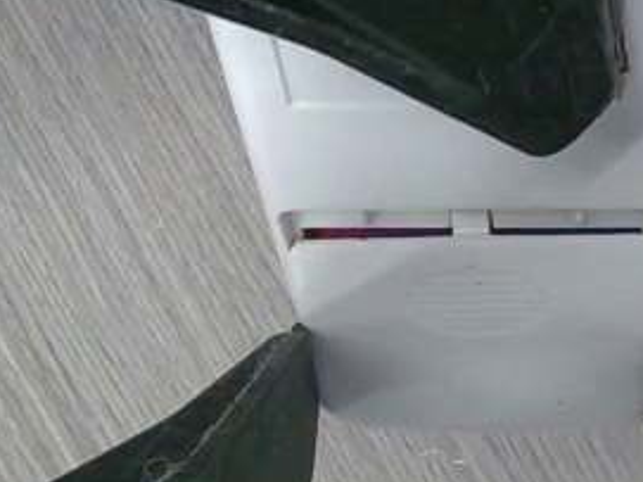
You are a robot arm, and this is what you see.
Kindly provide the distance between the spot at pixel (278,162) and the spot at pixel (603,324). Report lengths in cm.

5 cm

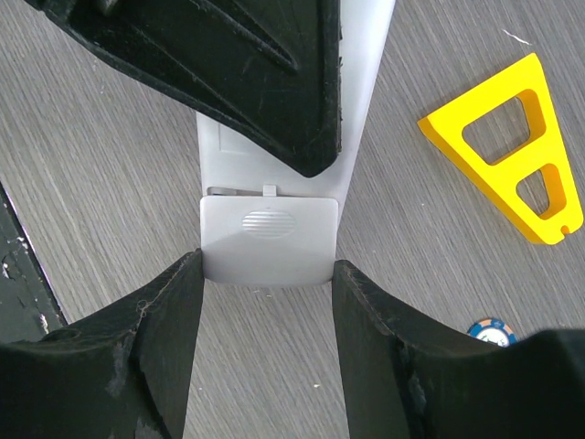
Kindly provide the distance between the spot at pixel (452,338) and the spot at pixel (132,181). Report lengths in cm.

23 cm

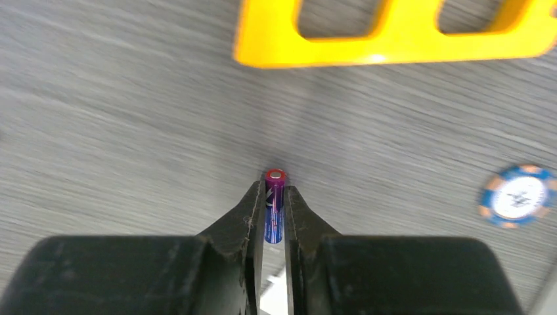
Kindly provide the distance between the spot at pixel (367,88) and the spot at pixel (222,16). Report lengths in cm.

7 cm

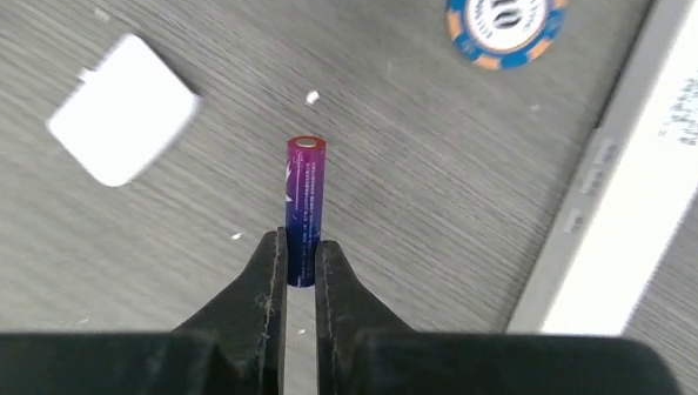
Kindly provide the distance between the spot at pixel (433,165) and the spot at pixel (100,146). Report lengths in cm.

12 cm

